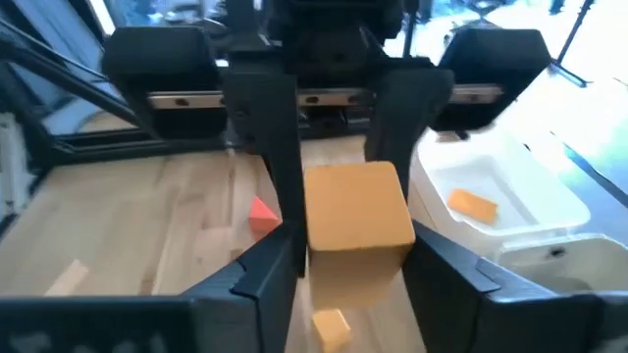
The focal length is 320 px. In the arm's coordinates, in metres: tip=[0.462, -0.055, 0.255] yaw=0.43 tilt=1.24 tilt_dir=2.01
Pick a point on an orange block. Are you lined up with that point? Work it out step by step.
Orange block: pixel (265, 221)
Where the gripper would land if it went straight down: (350, 231)
Gap right in the image ≈ -0.089 m
Gap up in the image ≈ 0.216 m
Image right, in the arm's axes = (cos(yaw), sin(yaw)) = (cos(0.43), sin(0.43)) = (0.909, 0.417)
Image up, in the arm's axes = (-sin(yaw), cos(yaw)) = (-0.417, 0.909)
Move = gap right × image right + gap up × image up = -0.089 × (0.909, 0.417) + 0.216 × (-0.417, 0.909) = (-0.171, 0.159) m
Target = tip + move = (0.462, -0.055) + (-0.171, 0.159) = (0.291, 0.104) m
Length of the move = √((-0.171)² + 0.159²) = 0.233 m
Lined up (within 0.02 m)? 0.233 ≥ 0.02, so no
